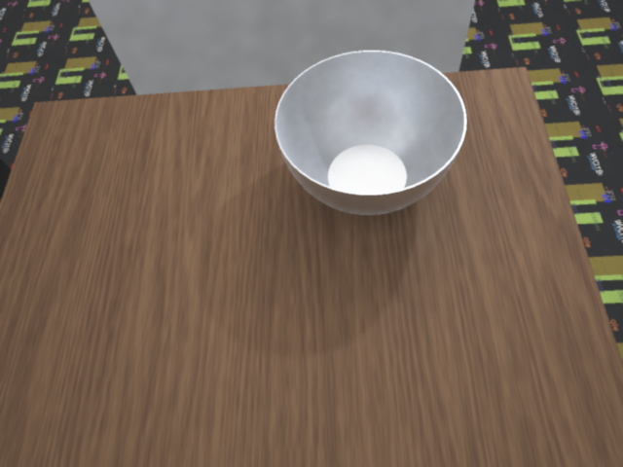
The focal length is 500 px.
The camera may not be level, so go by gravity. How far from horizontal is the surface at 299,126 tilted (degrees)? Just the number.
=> 66
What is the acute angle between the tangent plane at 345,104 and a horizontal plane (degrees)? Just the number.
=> 60
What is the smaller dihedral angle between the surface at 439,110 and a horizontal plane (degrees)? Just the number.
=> 73
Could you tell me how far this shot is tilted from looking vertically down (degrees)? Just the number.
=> 30
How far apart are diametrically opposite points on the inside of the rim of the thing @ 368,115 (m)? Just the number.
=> 0.208
